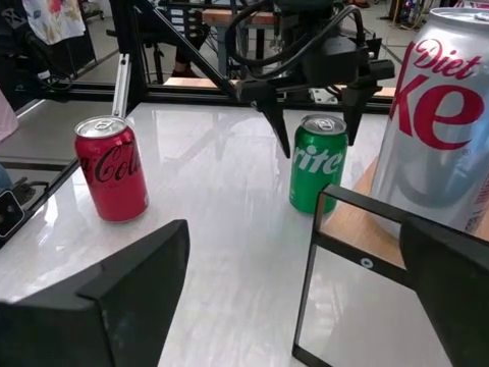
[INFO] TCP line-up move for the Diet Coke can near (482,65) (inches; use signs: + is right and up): 3.0, 2.1
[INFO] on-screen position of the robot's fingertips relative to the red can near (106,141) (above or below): below
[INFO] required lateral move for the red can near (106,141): left
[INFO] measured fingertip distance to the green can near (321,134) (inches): 11.2
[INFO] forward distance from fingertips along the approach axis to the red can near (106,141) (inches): 10.3
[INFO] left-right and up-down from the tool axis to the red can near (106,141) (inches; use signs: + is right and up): -7.5, -1.0
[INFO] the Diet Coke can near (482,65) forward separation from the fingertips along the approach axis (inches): 1.8
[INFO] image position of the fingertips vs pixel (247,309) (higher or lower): higher
